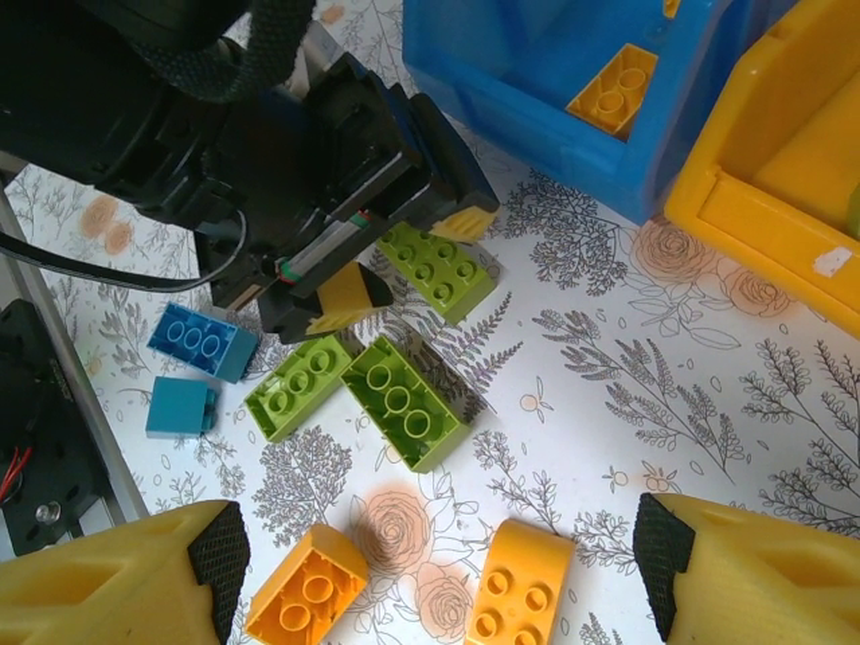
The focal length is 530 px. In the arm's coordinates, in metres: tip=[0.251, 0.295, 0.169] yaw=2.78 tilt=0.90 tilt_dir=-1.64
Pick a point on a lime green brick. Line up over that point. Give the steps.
Lime green brick: pixel (305, 379)
Where the gripper would land: (558, 535)
Offset right in the image ≈ -0.126 m
Offset up in the image ≈ 0.082 m
Image right, in the arm's axes = (cos(yaw), sin(yaw)) = (cos(2.78), sin(2.78)) = (-0.935, 0.354)
Image up, in the arm's axes = (-sin(yaw), cos(yaw)) = (-0.354, -0.935)
Move = offset right × image right + offset up × image up = -0.126 × (-0.935, 0.354) + 0.082 × (-0.354, -0.935) = (0.089, -0.121) m
Target = tip + move = (0.251, 0.295) + (0.089, -0.121) = (0.340, 0.174) m
Length of the move = √(0.089² + (-0.121)²) = 0.150 m
Lined up to begin with (within 0.02 m)? 0.150 ≥ 0.02, so no
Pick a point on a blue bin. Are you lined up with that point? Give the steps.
Blue bin: pixel (503, 63)
Where the gripper would land: (558, 535)
Offset right in the image ≈ -0.001 m
Offset up in the image ≈ 0.263 m
Image right, in the arm's axes = (cos(yaw), sin(yaw)) = (cos(2.78), sin(2.78)) = (-0.935, 0.354)
Image up, in the arm's axes = (-sin(yaw), cos(yaw)) = (-0.354, -0.935)
Move = offset right × image right + offset up × image up = -0.001 × (-0.935, 0.354) + 0.263 × (-0.354, -0.935) = (-0.092, -0.246) m
Target = tip + move = (0.251, 0.295) + (-0.092, -0.246) = (0.159, 0.049) m
Length of the move = √((-0.092)² + (-0.246)²) = 0.263 m
Lined up (within 0.02 m)? 0.263 ≥ 0.02, so no
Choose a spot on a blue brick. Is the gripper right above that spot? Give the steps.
Blue brick: pixel (212, 346)
Where the gripper would land: (558, 535)
Offset right in the image ≈ -0.190 m
Offset up in the image ≈ 0.110 m
Image right, in the arm's axes = (cos(yaw), sin(yaw)) = (cos(2.78), sin(2.78)) = (-0.935, 0.354)
Image up, in the arm's axes = (-sin(yaw), cos(yaw)) = (-0.354, -0.935)
Move = offset right × image right + offset up × image up = -0.190 × (-0.935, 0.354) + 0.110 × (-0.354, -0.935) = (0.139, -0.170) m
Target = tip + move = (0.251, 0.295) + (0.139, -0.170) = (0.390, 0.125) m
Length of the move = √(0.139² + (-0.170)²) = 0.220 m
Lined up (within 0.02 m)? 0.220 ≥ 0.02, so no
